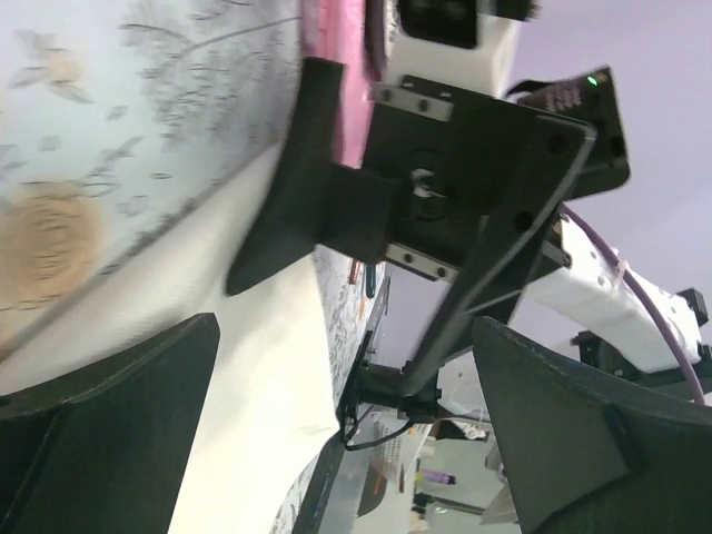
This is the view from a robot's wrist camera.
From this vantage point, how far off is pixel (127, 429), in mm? 90 mm
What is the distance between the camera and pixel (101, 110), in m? 0.12 m
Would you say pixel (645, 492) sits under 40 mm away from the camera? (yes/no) no
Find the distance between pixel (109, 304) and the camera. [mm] 130 mm
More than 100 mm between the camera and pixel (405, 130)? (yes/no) yes
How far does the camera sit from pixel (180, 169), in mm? 157 mm
